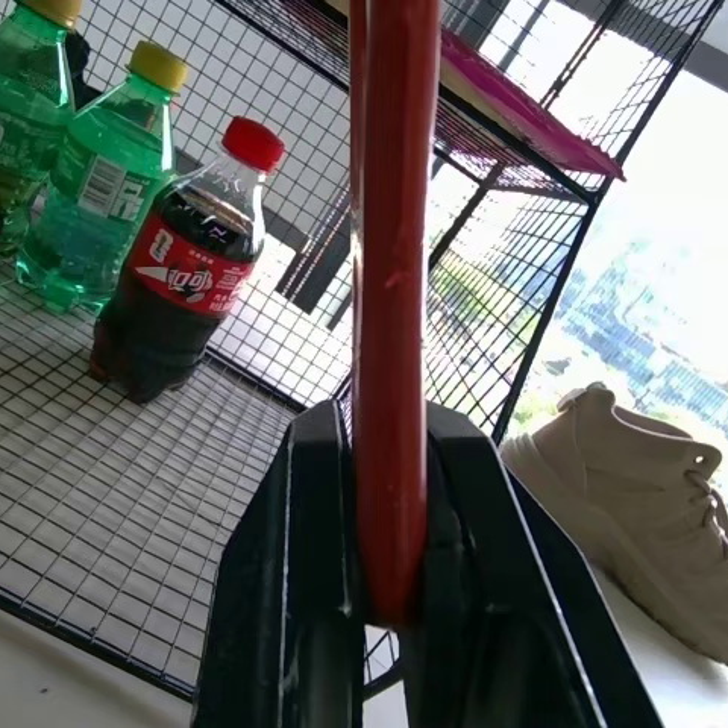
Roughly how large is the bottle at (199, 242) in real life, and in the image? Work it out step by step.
Actual span ≈ 14.9 cm
Edges: (124, 385), (262, 125)
Span in pixels = √((262 − 124)² + (385 − 125)²) = 294 px
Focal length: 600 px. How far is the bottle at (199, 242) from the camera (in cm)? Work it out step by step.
Depth = focal length × actual span ÷ span in pixels = 600 × 14.9 ÷ 294 = 30.4 cm
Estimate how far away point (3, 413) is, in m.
0.261
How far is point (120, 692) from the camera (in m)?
0.185
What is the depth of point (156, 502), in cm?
26.8
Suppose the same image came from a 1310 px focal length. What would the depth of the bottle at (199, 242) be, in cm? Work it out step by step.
Depth = focal length × actual span ÷ span in pixels = 1310 × 14.9 ÷ 294 = 66.4 cm
